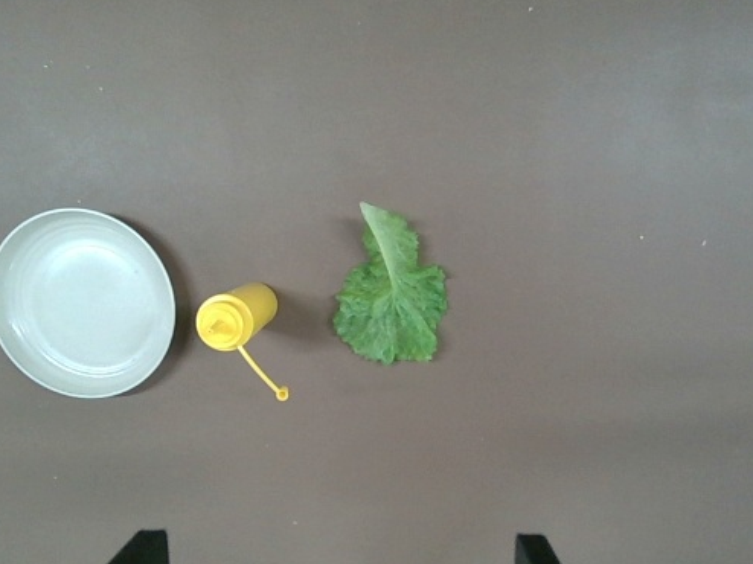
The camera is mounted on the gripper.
In Hebrew reading order, which of the yellow squeeze bottle @ (x=232, y=316) or the leaf @ (x=390, y=299) would be read first?
the leaf
Loading items starting from the right side of the image, is the yellow squeeze bottle @ (x=232, y=316) loaded after or before the leaf @ (x=390, y=299)?
after
